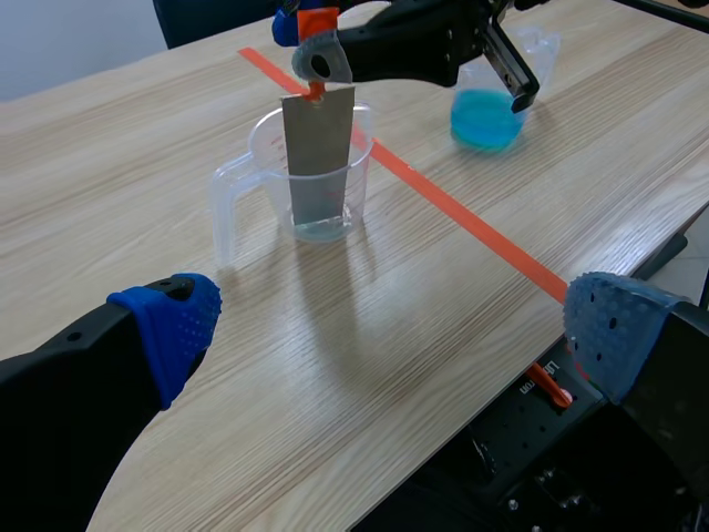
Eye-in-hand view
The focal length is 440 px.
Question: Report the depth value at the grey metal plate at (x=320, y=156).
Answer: 29.7 centimetres

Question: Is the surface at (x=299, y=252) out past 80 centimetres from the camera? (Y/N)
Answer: N

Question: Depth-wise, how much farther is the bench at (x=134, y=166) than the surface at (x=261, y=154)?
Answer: 10.6 centimetres

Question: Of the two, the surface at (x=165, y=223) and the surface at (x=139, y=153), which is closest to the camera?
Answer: the surface at (x=165, y=223)

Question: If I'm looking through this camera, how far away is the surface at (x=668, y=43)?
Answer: 59.2 centimetres

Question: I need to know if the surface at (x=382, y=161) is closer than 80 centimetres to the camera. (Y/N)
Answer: Y

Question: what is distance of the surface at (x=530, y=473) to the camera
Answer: 44.9 centimetres

